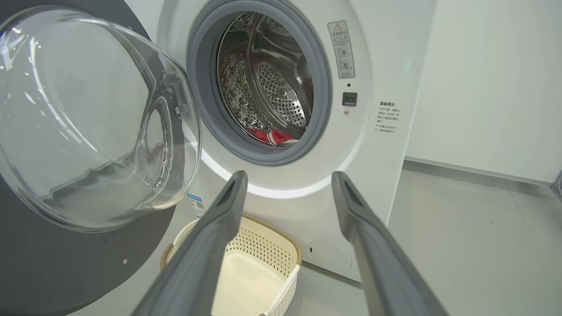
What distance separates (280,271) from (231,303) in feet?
0.474

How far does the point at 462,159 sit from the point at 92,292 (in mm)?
1124

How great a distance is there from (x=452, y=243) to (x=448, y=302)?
0.707 feet

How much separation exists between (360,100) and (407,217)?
579 mm

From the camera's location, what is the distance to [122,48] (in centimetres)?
27.4

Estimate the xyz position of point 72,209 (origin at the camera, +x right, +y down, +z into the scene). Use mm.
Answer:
(-235, 38, 235)

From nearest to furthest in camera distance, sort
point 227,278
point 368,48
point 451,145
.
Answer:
1. point 368,48
2. point 227,278
3. point 451,145

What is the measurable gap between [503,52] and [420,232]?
0.621 metres

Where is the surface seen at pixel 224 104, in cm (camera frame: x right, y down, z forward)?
(-15.0, -19.0, 57.1)

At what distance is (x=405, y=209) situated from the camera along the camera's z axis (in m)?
0.783

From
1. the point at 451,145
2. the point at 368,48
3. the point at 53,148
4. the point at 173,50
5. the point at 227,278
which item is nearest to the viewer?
the point at 53,148

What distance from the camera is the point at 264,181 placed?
1.743 ft

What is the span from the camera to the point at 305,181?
47.4 cm

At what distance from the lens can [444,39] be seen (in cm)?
68.7

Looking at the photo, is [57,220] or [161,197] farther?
[161,197]

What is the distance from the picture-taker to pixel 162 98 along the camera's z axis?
12.96 inches

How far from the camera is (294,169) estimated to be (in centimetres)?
47.4

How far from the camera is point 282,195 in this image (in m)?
0.513

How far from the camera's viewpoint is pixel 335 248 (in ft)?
1.705

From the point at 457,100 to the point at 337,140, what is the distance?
2.172ft

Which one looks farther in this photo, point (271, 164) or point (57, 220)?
point (271, 164)

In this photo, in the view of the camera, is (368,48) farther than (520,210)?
No

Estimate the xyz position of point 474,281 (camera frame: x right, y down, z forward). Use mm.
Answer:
(501, 275, 533)
